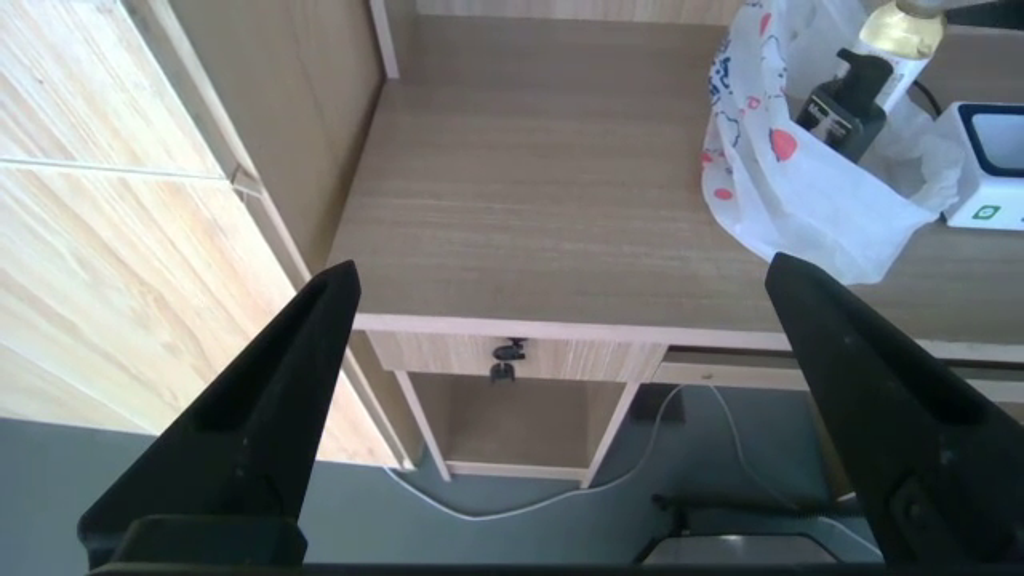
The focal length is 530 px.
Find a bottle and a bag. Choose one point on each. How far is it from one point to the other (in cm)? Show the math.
Bottle: at (840, 117), depth ~ 45.2 cm
Bag: at (805, 205), depth ~ 43.2 cm
Difference across the image ~ 9.0 cm
Depth difference = 45.2 - 43.2 = 2.0 cm
Distance = sqrt(difference across the image**2 + depth difference**2) = sqrt(9.0**2 + 2.0**2) = 9.2 cm
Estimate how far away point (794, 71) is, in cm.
58.9
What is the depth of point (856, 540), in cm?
100.1
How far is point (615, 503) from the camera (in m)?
1.036
